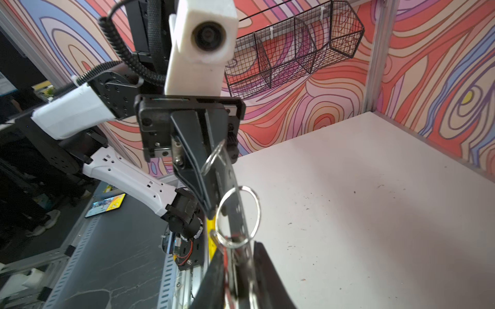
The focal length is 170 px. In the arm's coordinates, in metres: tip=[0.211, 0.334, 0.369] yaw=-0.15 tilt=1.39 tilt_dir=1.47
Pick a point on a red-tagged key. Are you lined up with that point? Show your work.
Red-tagged key: pixel (226, 263)
Going straight down, the gripper lands: below the image
Error right in the image ~ -0.002 m
Error up in the image ~ -0.009 m, ignoring height (the point only appears above the landing spot because of the viewpoint)
Image right, in the arm's axes = (cos(yaw), sin(yaw)) = (cos(-0.15), sin(-0.15)) = (0.989, -0.149)
Image up, in the arm's axes = (-sin(yaw), cos(yaw)) = (0.149, 0.989)
Move = error right * image right + error up * image up = -0.002 * (0.989, -0.149) + (-0.009) * (0.149, 0.989) = (-0.003, -0.009) m
New position = tip + move = (0.211, 0.334) + (-0.003, -0.009) = (0.208, 0.325) m
Length of the move = sqrt((-0.003)**2 + (-0.009)**2) = 0.009 m
Lined up (within 0.02 m)? 0.009 < 0.02, so yes
